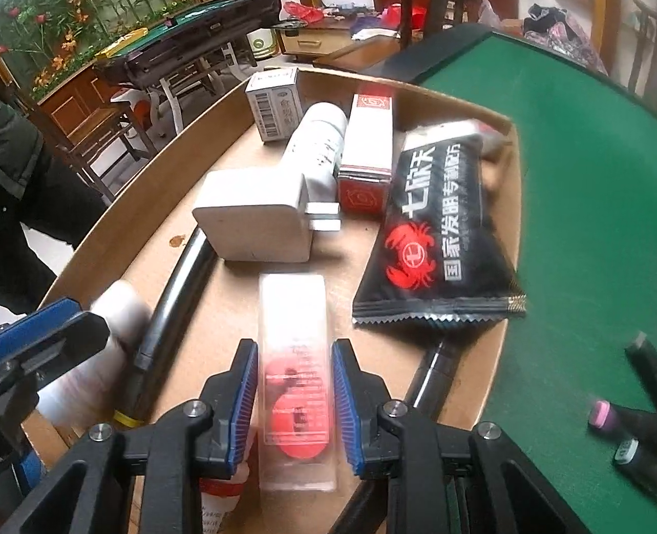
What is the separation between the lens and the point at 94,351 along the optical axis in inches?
3.89

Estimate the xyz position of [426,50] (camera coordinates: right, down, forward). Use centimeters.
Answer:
(13.0, -26.7, 31.2)

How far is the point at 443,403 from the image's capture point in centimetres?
10.8

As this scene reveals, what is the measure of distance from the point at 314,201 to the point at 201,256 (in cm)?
6.3

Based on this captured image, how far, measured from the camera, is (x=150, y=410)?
0.118 m

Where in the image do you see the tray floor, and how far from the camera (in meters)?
(114,237), 0.157 meters

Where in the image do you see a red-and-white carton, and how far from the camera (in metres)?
[366, 155], 0.151 metres

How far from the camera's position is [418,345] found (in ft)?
0.423

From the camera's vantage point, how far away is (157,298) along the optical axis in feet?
0.496

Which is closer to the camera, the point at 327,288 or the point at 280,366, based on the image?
the point at 280,366

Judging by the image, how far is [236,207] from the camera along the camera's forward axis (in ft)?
0.405

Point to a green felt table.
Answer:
(580, 165)

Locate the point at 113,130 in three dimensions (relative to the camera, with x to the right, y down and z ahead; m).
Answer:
(-1.094, -0.728, 1.253)

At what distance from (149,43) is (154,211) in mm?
1251

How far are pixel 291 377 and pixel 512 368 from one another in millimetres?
100

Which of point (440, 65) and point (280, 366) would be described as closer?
point (280, 366)

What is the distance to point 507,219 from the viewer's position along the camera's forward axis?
129 mm

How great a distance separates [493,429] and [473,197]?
3.25 inches

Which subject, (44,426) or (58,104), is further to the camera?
(58,104)

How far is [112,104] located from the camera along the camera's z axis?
4.059 feet
